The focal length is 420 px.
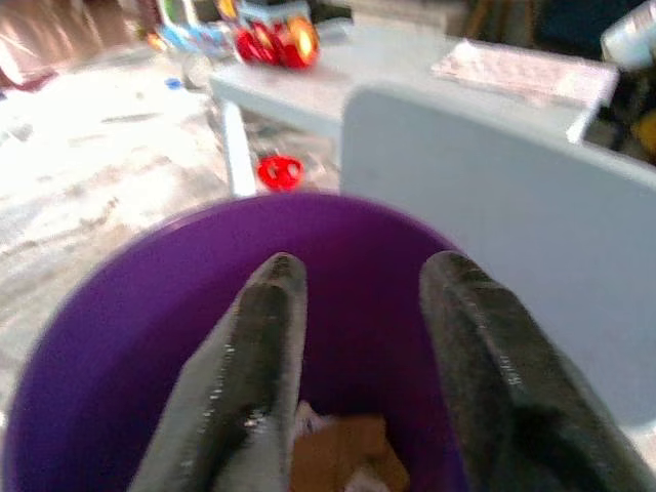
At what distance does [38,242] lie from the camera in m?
1.221

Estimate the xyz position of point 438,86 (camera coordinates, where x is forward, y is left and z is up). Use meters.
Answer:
(0.815, -0.218, 0.310)

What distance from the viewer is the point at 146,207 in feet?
4.325

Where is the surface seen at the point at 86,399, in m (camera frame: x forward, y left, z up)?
(0.261, 0.152, -0.098)

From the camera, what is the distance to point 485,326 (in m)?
0.066

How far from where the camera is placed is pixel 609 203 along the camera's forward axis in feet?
0.912

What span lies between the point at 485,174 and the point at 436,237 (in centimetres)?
8.5

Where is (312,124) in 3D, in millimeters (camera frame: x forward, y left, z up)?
(759, 29, 218)

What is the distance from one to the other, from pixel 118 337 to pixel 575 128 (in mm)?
728

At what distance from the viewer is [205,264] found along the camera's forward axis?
33.0 centimetres

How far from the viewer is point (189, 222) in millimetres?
307

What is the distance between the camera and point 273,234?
337 mm

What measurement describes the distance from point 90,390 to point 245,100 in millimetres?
706

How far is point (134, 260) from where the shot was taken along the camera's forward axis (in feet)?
0.948

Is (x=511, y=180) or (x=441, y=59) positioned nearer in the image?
(x=511, y=180)

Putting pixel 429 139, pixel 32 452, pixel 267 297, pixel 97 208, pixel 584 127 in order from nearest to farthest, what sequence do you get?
pixel 267 297, pixel 32 452, pixel 429 139, pixel 584 127, pixel 97 208

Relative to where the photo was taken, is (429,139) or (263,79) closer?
(429,139)

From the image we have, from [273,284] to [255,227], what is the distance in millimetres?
259

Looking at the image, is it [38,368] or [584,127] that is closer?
[38,368]

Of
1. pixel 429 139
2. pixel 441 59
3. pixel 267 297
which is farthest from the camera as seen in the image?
pixel 441 59

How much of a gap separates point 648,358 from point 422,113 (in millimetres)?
250

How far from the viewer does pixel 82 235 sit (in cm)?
123.6
